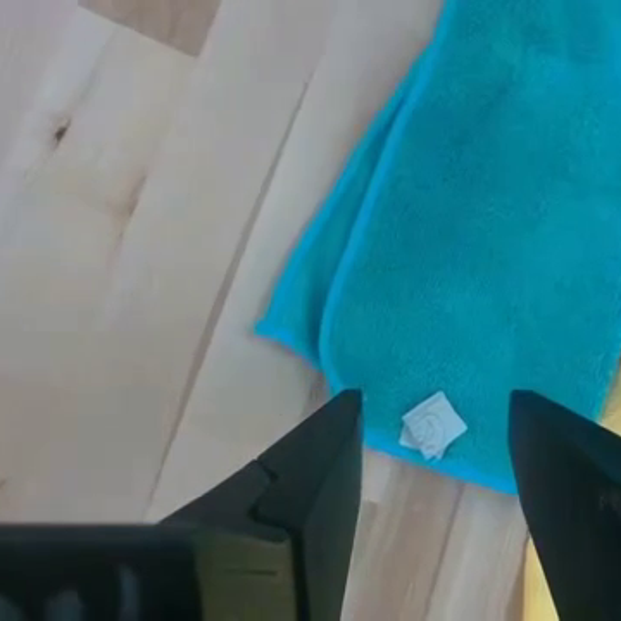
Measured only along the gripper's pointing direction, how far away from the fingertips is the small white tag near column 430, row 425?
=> 4.2 inches
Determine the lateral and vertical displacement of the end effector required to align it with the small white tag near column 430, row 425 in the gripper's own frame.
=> right by 0.4 inches, down by 2.7 inches
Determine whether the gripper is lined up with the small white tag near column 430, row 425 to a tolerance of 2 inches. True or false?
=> false
